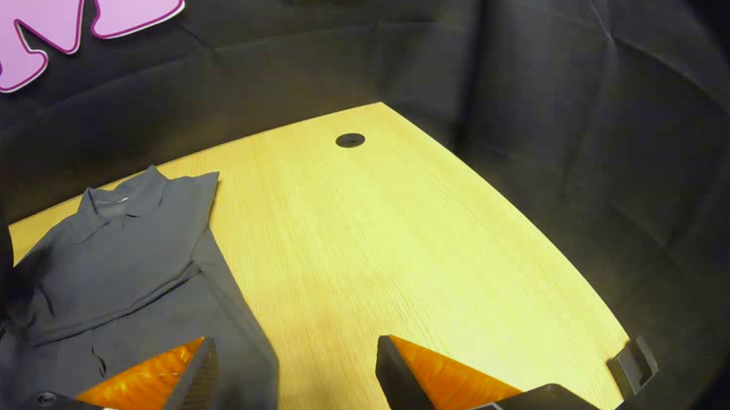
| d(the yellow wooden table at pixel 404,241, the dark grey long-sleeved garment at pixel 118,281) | 38 centimeters |
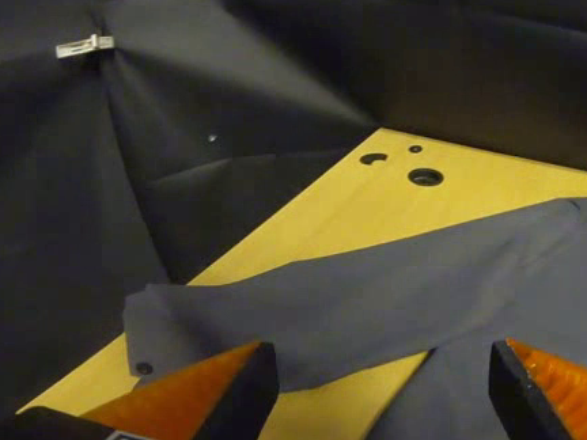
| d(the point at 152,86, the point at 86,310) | 46 centimeters |
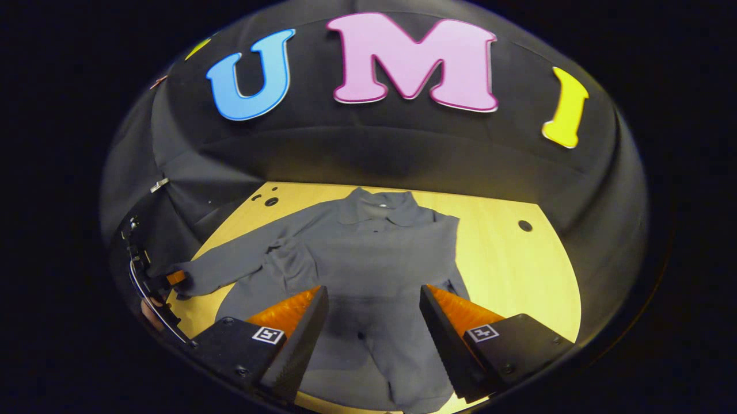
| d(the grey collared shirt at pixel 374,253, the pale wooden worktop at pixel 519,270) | 36 centimeters |
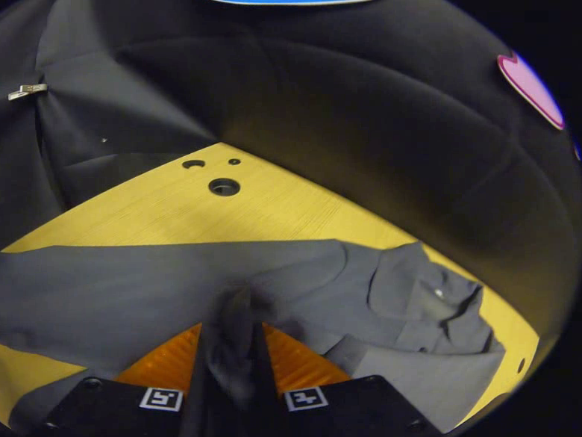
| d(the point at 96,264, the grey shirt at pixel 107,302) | 6 centimeters |
